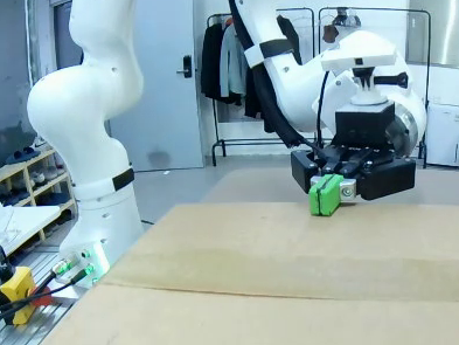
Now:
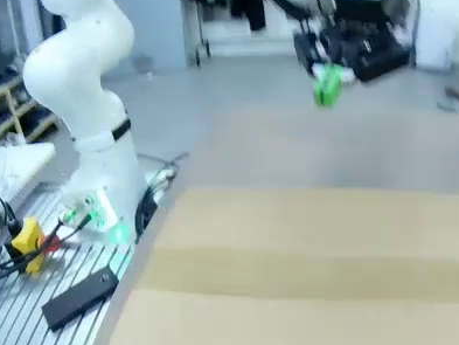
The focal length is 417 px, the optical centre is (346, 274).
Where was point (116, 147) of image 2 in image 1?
[116, 197]
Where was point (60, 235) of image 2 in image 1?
[51, 287]
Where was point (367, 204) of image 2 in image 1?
[384, 215]
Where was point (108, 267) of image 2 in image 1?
hidden
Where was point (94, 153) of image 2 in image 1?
[93, 202]
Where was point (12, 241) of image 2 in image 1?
[0, 286]
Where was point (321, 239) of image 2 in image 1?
[330, 242]
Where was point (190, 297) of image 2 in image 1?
[158, 295]
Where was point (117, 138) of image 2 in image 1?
[118, 188]
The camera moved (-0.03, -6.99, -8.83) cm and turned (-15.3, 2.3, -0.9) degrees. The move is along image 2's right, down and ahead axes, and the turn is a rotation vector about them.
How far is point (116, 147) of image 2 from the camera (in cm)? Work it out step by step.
Match in image 1: (116, 197)
Lens distortion: too large to triangulate
Estimated depth: about 64.3 cm
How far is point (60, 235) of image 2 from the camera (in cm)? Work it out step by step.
Match in image 1: (51, 287)
Lens distortion: too large to triangulate
Estimated depth: about 67.9 cm
